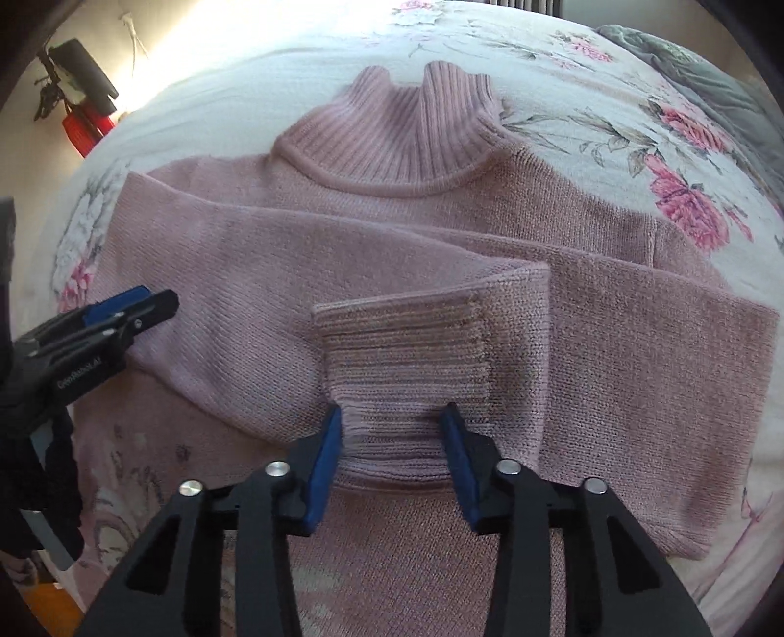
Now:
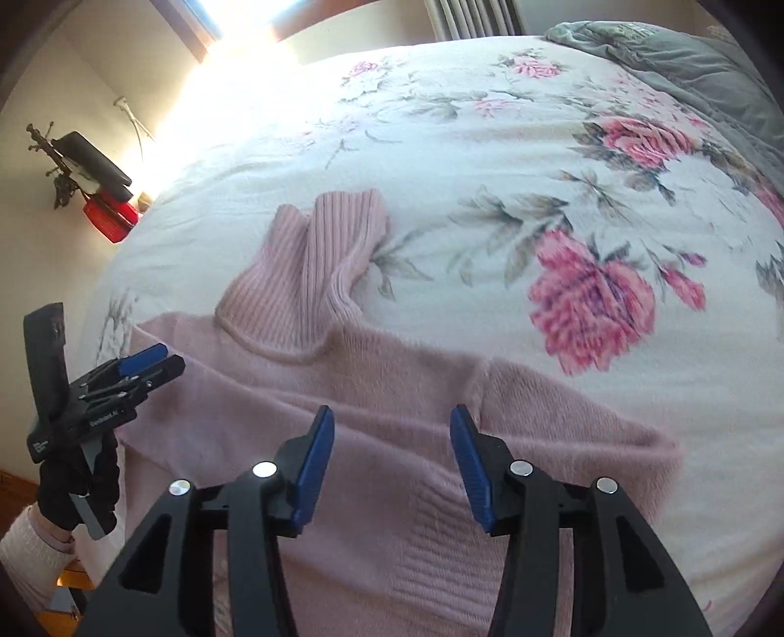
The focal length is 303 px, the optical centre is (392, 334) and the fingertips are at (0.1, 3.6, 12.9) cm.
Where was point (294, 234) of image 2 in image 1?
[385, 93]
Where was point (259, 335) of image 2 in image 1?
[343, 170]
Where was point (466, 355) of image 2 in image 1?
[631, 211]
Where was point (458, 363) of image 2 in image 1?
[623, 216]
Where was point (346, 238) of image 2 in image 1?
[467, 100]
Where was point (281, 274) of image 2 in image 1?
[372, 120]
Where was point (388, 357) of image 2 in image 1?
[559, 195]
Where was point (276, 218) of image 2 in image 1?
[363, 76]
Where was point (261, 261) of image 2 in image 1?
[345, 103]
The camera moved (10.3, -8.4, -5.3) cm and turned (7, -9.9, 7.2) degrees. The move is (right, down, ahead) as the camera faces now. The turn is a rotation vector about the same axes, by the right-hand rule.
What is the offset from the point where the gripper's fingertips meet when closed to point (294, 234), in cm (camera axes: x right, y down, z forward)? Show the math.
Same point in image 1: (385, 93)
Lens distortion: large, but it has little effect on this depth
Corrected for the turn = (385, 93) rotated by (-7, 9.9, -7.2) degrees = (410, 147)
Disparity in x = 410 − 294 = 116 px
Pixels from centre = 410 − 392 = 18 px
Depth = (focal length × move right − pixels from centre × move ahead) ÷ disparity = (303 × 10.3 − 18 × (-5.3)) ÷ 116 = (3120.9 − (-95.4)) ÷ 116 = 3216.3 ÷ 116 = 27.7 cm
Right of the camera ≈ -9.8 cm
Down from the camera ≈ -10.0 cm
From the fingertips = (right, down, depth) − fingertips = (-9.8, -10.0, 27.7) − (0.1, 3.6, 12.9) = (-9.9, -13.6, 14.8) cm
If I closed now, would that point be between the fingertips? no
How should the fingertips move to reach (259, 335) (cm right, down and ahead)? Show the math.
Same point in image 1: (343, 170)
Lens distortion: large, but it has little effect on this depth
Corrected for the turn = (343, 170) rotated by (-7, 9.9, -7.2) degrees = (380, 221)
Disparity in x = 380 − 259 = 121 px
Pixels from centre = 380 − 392 = -12 px
Depth = (focal length × move right − pixels from centre × move ahead) ÷ disparity = (303 × 10.3 − (-12) × (-5.3)) ÷ 121 = (3120.9 − 63.6) ÷ 121 = 3057.3 ÷ 121 = 25.3 cm
Right of the camera ≈ -11.9 cm
Down from the camera ≈ 0.1 cm
From the fingertips = (right, down, depth) − fingertips = (-11.9, 0.1, 25.3) − (0.1, 3.6, 12.9) = (-12.0, -3.5, 12.4) cm
If I closed now, would that point be between the fingertips? no
